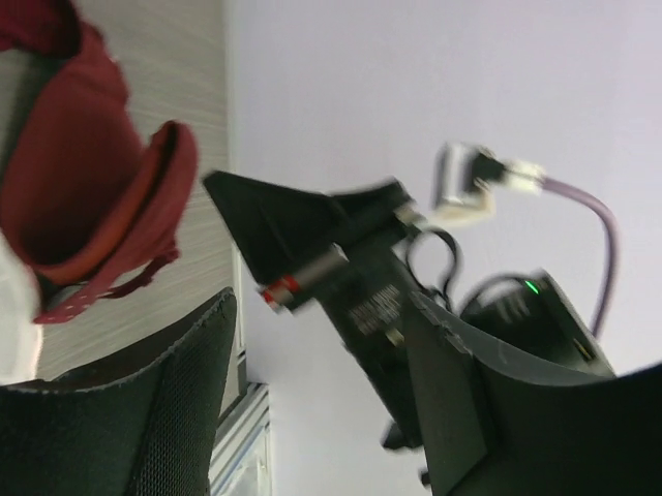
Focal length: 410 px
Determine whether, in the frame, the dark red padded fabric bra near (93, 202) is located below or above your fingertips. above
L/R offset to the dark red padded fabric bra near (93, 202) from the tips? 17.9 cm left
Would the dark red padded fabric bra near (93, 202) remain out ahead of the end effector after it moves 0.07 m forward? yes
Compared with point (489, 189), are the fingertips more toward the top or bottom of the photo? bottom
